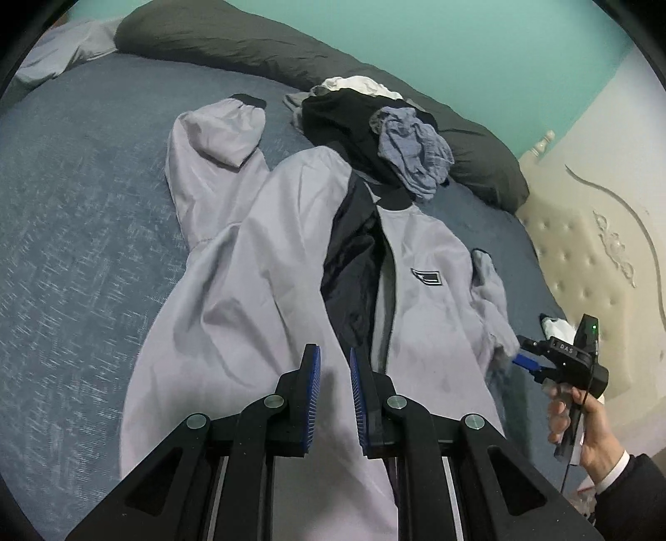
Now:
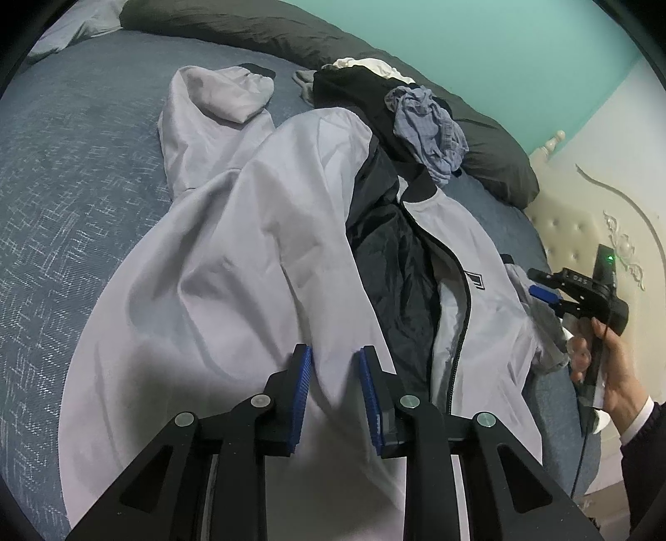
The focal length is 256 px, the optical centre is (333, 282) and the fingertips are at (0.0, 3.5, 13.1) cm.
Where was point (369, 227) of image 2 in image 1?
[349, 256]
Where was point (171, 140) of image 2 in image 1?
[180, 192]
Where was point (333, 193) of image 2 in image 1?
[310, 241]
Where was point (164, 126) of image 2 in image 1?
[172, 177]
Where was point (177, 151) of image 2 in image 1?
[186, 204]
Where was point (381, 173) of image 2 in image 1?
[360, 203]
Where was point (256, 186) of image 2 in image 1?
[252, 238]
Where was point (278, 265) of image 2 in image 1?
[271, 300]
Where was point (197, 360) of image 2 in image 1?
[220, 371]
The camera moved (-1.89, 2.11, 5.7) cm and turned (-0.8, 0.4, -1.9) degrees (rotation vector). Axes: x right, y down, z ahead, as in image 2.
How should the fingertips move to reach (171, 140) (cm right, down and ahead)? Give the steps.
Same point in image 1: (180, 192)
Lens distortion: too large to triangulate
Depth ≈ 17.3 cm
Right of the camera ≈ -14.8 cm
Down from the camera ≈ -13.0 cm
Offset = (right, down, depth) - fingertips = (-14.8, -13.0, 17.3) - (0.0, 3.5, 13.1) = (-14.8, -16.5, 4.2) cm
Between the fingers? no
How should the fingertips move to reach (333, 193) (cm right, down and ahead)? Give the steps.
Same point in image 1: (310, 241)
Lens distortion: small
Corrected for the turn = (310, 241) rotated by (0.8, -0.4, 1.9) degrees = (310, 237)
Disparity in y = 237 - 193 = 44 px
Pixels from centre = 237 - 282 = -45 px
Depth = (focal length · move down - pixels from centre · move ahead) / disparity = (256 · 2.11 - (-45) · 5.7) / 44 = (540.16 - (-256.5)) / 44 = 796.66 / 44 = 18.1 cm
Right of the camera ≈ 0.0 cm
Down from the camera ≈ -6.5 cm
Offset = (right, down, depth) - fingertips = (0.0, -6.5, 18.1) - (0.0, 3.5, 13.1) = (0.0, -10.0, 5.0) cm
Between the fingers? no
